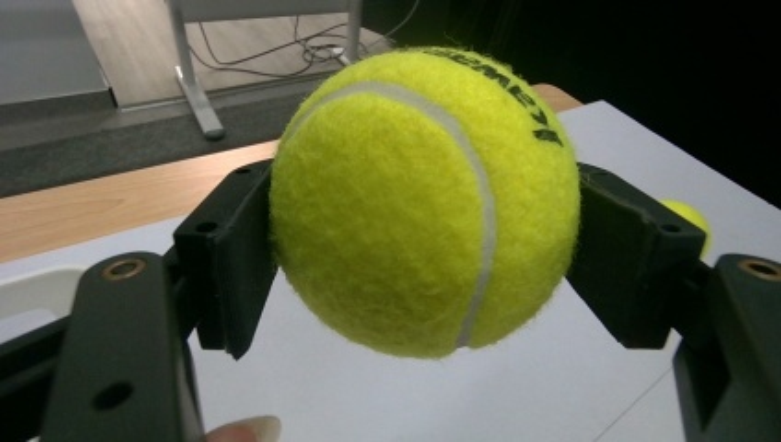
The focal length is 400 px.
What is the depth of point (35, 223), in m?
0.336
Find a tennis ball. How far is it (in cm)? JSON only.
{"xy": [426, 190], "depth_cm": 7.2}
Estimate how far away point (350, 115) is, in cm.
7.5
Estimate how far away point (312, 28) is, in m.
2.432
